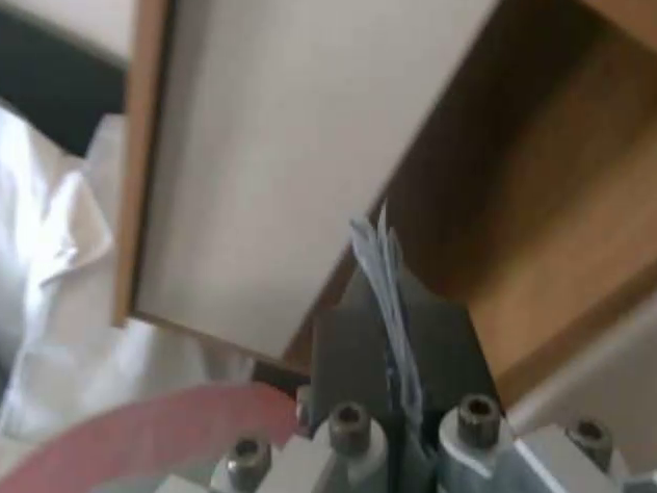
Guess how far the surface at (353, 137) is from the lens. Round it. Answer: 32 cm
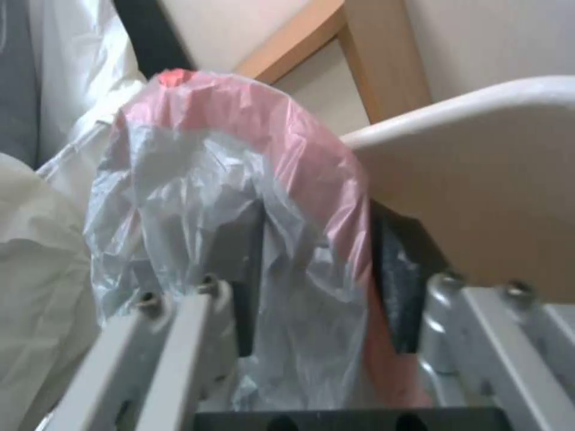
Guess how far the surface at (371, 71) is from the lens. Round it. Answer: 30 cm
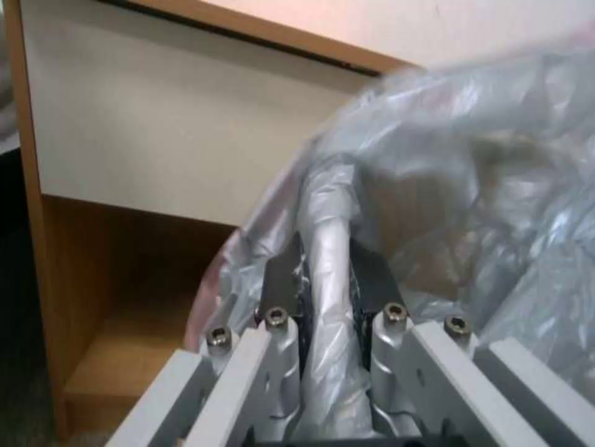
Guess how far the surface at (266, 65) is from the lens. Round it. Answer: 29 cm
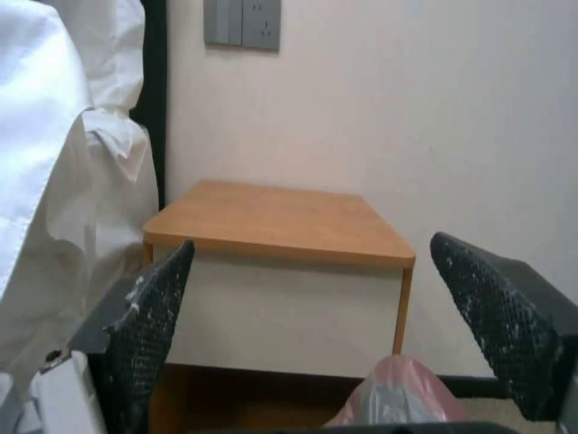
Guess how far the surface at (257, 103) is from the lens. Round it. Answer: 69 cm
